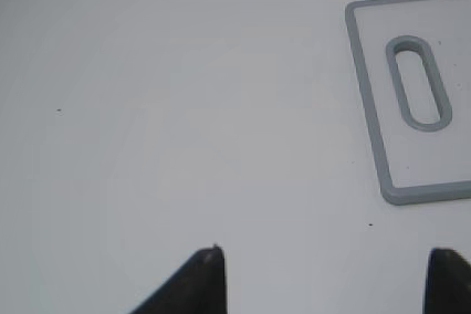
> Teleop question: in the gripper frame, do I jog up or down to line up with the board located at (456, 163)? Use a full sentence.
To aim directly at the board located at (456, 163), the end effector must shift, in its own frame, down.
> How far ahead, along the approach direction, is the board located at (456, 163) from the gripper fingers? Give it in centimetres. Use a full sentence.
Ignoring sideways offset, the board located at (456, 163) is ahead of the fingertips along the tool axis by 27.6 cm.
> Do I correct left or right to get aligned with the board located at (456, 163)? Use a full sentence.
To bring the tool in line with the board located at (456, 163), nudge it right.
